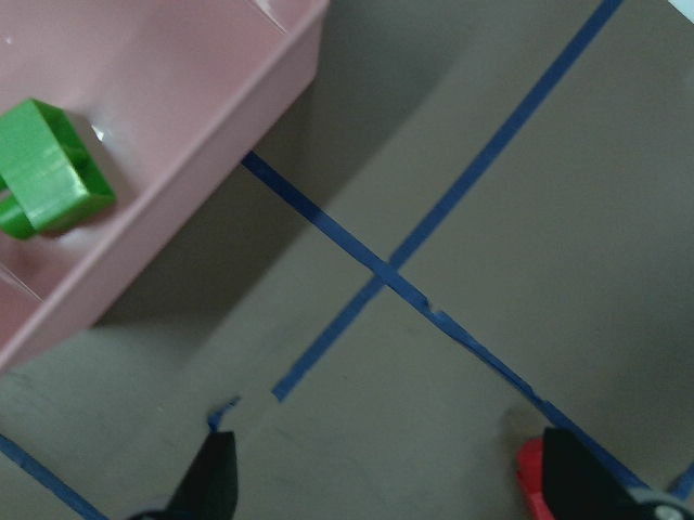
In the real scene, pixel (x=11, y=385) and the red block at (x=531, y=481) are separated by 12.7 inches, point to point.
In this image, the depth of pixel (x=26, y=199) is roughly 10.8 inches.
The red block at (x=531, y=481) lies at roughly 11.6 inches from the camera.
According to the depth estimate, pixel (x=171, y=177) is 8.1 inches from the camera.
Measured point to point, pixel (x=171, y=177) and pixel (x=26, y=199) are 4.9 inches apart.
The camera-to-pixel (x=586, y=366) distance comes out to 12.4 inches.
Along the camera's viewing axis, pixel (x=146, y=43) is 11.9 inches out.
